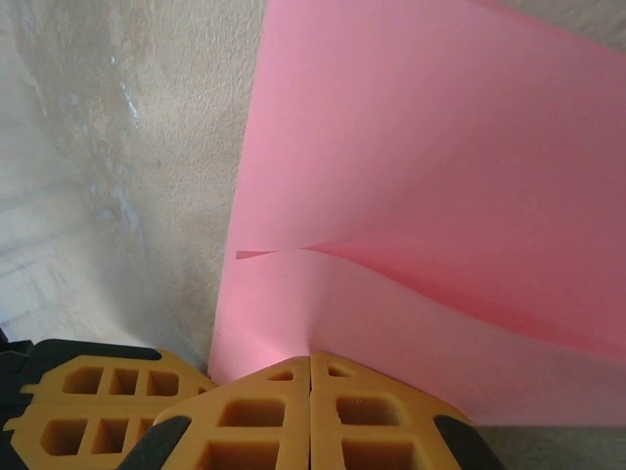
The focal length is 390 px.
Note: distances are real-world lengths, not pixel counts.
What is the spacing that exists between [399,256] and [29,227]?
0.865 ft

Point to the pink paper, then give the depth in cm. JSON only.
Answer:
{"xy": [411, 147], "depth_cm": 5.8}

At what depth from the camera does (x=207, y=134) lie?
9.0 centimetres

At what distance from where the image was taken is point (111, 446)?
111 mm

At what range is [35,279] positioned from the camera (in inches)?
11.72

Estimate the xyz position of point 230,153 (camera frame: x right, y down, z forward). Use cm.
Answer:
(-1.8, -1.8, 8.7)

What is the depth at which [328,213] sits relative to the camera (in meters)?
0.073

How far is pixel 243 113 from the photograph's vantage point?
8.0 centimetres

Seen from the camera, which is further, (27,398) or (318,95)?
(27,398)

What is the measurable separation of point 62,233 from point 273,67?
0.182m

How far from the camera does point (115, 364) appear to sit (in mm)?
129

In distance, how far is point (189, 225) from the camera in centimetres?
11.1

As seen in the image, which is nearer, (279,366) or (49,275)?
(279,366)

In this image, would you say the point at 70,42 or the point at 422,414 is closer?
the point at 422,414

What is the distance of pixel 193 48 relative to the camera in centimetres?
8.2

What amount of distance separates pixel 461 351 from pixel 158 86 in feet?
0.295

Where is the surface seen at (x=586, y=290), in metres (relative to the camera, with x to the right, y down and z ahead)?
(0.036, 0.007, 0.050)

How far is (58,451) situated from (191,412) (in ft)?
0.226
